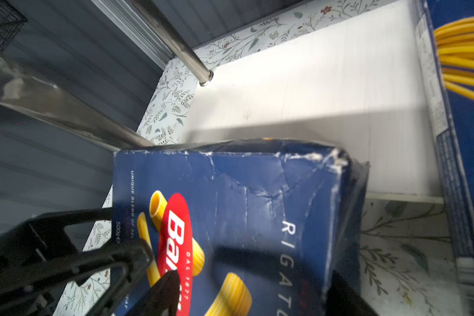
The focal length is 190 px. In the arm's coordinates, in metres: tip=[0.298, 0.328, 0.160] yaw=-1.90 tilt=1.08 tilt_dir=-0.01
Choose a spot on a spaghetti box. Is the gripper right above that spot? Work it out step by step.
Spaghetti box: pixel (242, 211)
Spot straight below the gripper: (248, 280)
Gap right in the picture ≈ 0.008 m, ignoring height (the point only appears left of the landing spot because of the viewpoint)
Gap up in the picture ≈ 0.026 m
Picture right, in the arm's axes = (cos(yaw), sin(yaw)) = (cos(-1.90), sin(-1.90)) = (-0.323, -0.946)
Picture up, in the arm's axes = (-sin(yaw), cos(yaw)) = (0.946, -0.323)
Move = gap right × picture right + gap up × picture up = 0.008 × (-0.323, -0.946) + 0.026 × (0.946, -0.323) = (0.022, -0.016) m
New position = tip + move = (0.298, 0.328) + (0.022, -0.016) = (0.320, 0.312) m
Length of the move = √(0.022² + (-0.016)²) = 0.027 m
Lined up (within 0.02 m)? 0.027 ≥ 0.02, so no
